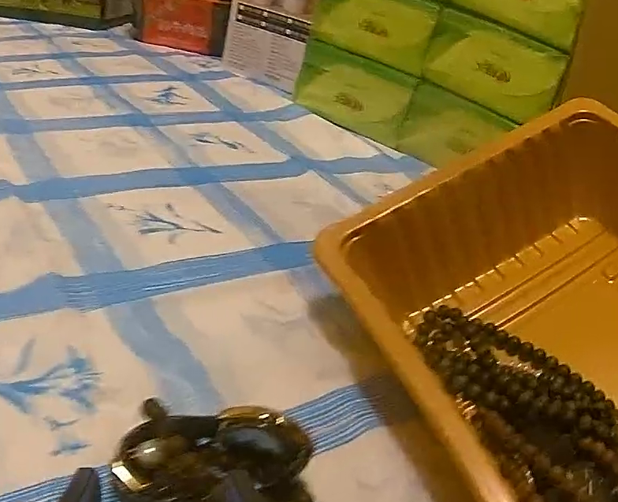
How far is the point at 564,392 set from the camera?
25.7 cm

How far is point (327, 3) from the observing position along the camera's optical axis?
58.3 cm

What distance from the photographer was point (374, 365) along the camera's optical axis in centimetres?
28.9

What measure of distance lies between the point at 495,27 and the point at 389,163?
0.171 meters

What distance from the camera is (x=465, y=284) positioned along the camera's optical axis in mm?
336

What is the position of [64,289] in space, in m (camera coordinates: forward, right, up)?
(0.273, -0.120, -0.018)

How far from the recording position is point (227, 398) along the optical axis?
24.2 centimetres

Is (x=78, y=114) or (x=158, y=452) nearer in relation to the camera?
(x=158, y=452)

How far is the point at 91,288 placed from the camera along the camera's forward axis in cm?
28.0

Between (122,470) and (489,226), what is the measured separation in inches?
9.54

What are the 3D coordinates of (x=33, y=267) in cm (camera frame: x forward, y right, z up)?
(28.0, -14.1, -0.6)

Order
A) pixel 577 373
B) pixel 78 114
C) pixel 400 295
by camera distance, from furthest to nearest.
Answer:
pixel 78 114 → pixel 400 295 → pixel 577 373

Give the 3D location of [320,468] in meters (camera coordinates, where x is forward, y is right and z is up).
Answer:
(0.224, 0.007, -0.086)

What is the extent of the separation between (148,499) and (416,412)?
138mm

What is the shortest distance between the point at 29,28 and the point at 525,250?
72.0 centimetres

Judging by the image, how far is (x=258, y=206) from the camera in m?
0.402

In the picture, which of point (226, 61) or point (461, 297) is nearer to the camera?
point (461, 297)

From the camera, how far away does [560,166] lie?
33.6 centimetres

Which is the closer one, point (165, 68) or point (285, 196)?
point (285, 196)

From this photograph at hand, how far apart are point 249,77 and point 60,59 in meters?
0.225

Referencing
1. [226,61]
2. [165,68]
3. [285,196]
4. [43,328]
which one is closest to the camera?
[43,328]

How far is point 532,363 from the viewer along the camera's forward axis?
0.953ft

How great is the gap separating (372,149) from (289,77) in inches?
6.52
